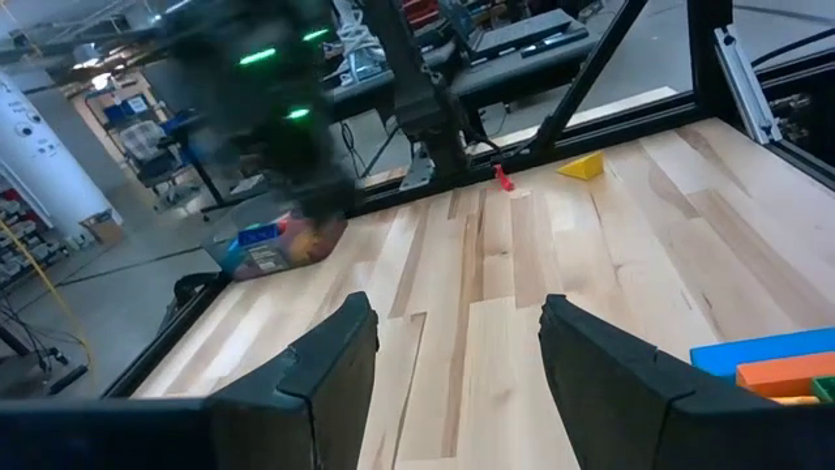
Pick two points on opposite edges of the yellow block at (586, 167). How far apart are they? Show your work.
True size ≈ 4.5 cm
Endpoints: (566, 175), (601, 162)
Size in the image = sqrt((601 - 566)^2 + (175 - 162)^2) = 37 px
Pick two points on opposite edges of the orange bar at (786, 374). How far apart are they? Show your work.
True size ≈ 2.0 cm
Endpoints: (784, 358), (789, 395)
Size in the image = sqrt((789 - 784)^2 + (395 - 358)^2) = 37 px
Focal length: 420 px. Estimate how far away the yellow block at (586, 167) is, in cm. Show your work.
Depth = focal length * true size / size in the image = 420 * 4.5 / 37 = 51.1 cm
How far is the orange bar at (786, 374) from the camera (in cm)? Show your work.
Depth = focal length * true size / size in the image = 420 * 2.0 / 37 = 22.7 cm
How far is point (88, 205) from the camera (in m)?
4.483
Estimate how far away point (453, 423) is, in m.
0.298
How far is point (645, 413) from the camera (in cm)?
6.3
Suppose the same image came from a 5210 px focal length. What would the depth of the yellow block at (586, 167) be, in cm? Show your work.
Depth = focal length * true size / size in the image = 5210 * 4.5 / 37 = 633.6 cm
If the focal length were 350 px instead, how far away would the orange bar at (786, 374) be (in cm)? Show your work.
Depth = focal length * true size / size in the image = 350 * 2.0 / 37 = 18.9 cm
